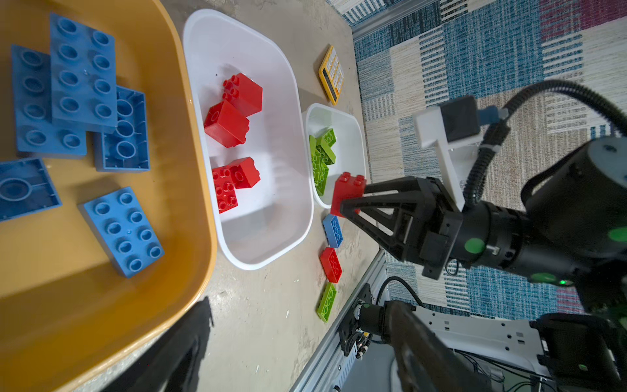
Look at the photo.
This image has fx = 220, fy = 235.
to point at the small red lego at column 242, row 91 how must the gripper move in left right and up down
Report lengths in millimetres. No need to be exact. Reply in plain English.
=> Translate 69 mm left and 67 mm up.
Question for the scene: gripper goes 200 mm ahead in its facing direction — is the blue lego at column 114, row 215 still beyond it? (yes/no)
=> no
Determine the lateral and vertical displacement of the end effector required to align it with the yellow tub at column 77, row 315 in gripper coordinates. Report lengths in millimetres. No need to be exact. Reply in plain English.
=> It's 166 mm left and 64 mm down.
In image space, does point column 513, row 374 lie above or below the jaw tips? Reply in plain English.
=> In the photo, point column 513, row 374 is below the jaw tips.
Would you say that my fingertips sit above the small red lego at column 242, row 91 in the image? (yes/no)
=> No.
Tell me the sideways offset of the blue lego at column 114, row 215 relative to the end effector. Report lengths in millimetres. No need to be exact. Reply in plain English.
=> Just about 145 mm left.
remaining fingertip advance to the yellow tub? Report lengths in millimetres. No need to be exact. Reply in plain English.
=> The yellow tub is 47 mm ahead.
